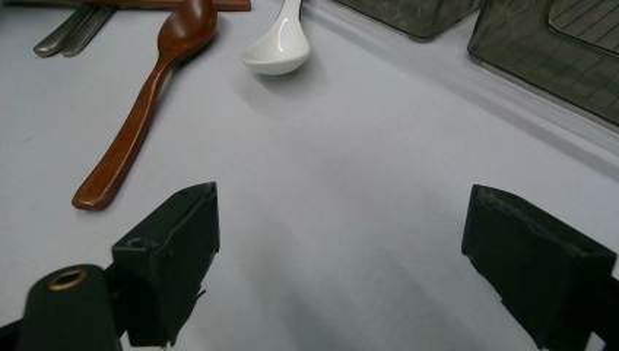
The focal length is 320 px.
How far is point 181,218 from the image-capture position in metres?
0.072

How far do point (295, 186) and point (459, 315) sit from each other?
0.084m

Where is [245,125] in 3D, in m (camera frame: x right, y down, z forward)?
(-0.036, -0.028, 0.179)

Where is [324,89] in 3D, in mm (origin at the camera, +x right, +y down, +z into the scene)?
(9, -51, 191)

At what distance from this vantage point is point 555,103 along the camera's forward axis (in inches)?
6.56

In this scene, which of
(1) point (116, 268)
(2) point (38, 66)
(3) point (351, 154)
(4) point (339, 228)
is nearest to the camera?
(1) point (116, 268)

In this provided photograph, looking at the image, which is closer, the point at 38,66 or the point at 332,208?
the point at 332,208

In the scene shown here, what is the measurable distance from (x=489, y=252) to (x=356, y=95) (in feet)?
0.404

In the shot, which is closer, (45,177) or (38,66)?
(45,177)

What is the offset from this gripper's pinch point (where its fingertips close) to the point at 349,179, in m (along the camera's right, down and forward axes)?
(0.010, -0.005, 0.038)

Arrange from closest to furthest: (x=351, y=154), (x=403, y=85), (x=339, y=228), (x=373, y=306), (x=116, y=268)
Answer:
(x=116, y=268) → (x=373, y=306) → (x=339, y=228) → (x=351, y=154) → (x=403, y=85)

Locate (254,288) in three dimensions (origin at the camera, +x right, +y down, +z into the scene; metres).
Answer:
(-0.021, 0.044, 0.123)

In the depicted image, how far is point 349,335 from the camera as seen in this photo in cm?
11.0

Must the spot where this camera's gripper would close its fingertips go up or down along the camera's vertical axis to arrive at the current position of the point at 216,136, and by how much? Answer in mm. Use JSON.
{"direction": "up", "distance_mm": 28}

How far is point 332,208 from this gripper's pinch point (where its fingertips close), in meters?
0.030

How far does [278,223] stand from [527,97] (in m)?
0.150

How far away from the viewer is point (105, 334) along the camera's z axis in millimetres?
45

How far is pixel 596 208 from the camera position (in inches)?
5.09

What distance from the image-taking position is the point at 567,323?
0.062 m

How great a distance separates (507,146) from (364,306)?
104 millimetres

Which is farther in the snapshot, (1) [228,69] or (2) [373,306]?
(1) [228,69]

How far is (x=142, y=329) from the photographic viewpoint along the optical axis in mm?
64

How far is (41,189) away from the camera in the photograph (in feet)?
0.538

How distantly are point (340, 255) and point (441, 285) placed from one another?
0.128ft

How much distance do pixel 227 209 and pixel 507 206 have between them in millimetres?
110

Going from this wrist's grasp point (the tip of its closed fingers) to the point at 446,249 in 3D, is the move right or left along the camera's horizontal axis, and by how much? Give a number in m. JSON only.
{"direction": "right", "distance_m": 0.045}

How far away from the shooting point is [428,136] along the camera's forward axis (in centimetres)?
16.1
